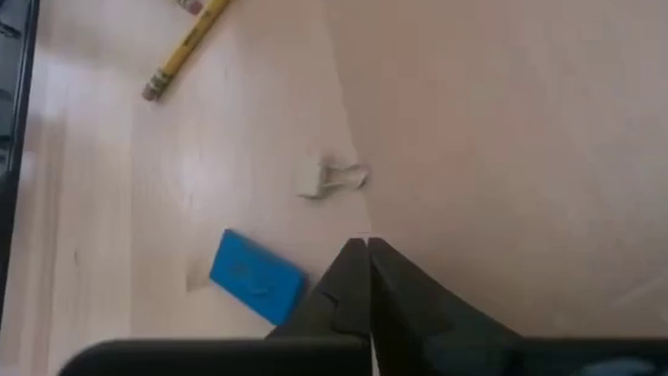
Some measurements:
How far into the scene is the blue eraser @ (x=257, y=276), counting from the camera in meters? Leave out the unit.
0.140
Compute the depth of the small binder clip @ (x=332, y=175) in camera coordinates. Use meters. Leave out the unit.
0.136
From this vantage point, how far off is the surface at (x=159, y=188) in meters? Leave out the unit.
0.199
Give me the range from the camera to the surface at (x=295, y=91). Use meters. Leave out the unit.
0.157
